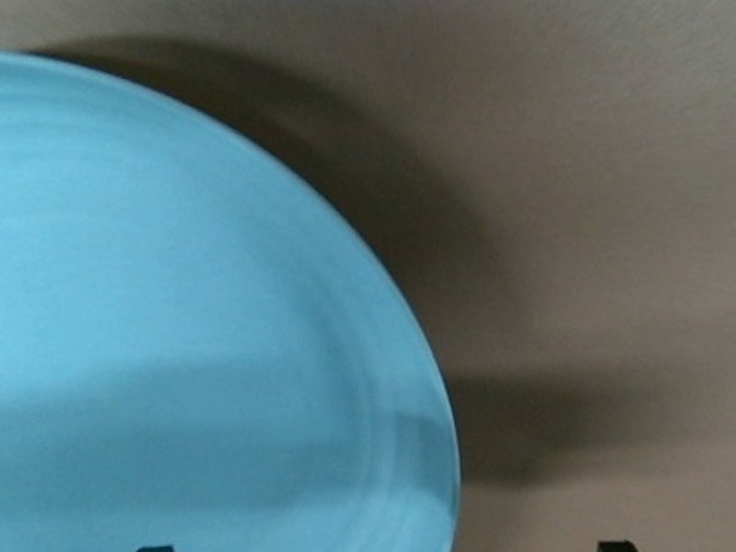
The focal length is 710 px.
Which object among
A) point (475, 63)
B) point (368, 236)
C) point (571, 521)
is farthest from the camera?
point (571, 521)

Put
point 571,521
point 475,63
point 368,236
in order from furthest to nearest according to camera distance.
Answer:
point 571,521
point 368,236
point 475,63

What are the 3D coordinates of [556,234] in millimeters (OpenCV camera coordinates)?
(48, -10, 177)

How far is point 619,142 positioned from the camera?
0.544 feet

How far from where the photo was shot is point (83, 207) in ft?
0.621

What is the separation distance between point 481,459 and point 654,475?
5.1 centimetres

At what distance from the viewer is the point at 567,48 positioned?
16.0 centimetres

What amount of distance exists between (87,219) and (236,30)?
0.063m

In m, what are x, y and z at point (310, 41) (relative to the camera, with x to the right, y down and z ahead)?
(-0.013, -0.055, 0.169)

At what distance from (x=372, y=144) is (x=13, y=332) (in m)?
0.115

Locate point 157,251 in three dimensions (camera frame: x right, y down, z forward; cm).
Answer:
(-5.4, -0.6, 19.1)

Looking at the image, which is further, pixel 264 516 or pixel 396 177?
pixel 264 516

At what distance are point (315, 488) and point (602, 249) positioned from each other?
0.108 metres

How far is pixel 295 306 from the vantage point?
19.0 centimetres

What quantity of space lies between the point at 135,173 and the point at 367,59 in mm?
64

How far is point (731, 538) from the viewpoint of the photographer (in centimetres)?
20.3

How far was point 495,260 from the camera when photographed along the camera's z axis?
18.2cm

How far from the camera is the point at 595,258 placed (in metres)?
0.177

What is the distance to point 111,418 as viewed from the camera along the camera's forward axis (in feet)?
0.701

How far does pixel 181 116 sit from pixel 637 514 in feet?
0.547

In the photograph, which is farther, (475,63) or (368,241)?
(368,241)

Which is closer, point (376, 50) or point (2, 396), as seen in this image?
point (376, 50)

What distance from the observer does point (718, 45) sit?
154 millimetres
